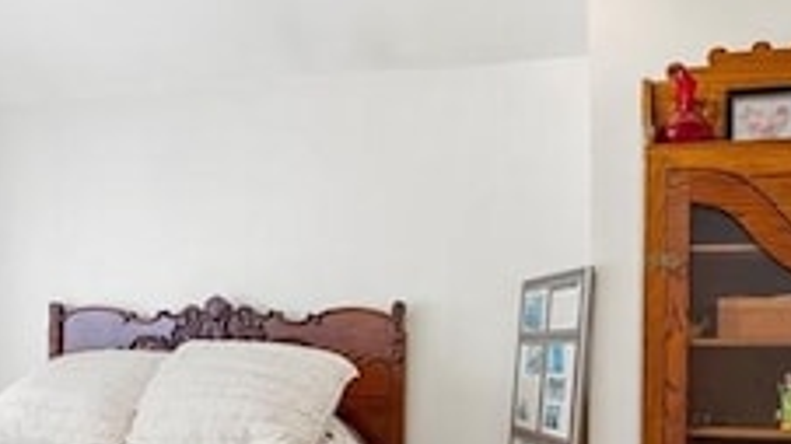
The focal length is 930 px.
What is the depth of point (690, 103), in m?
2.353
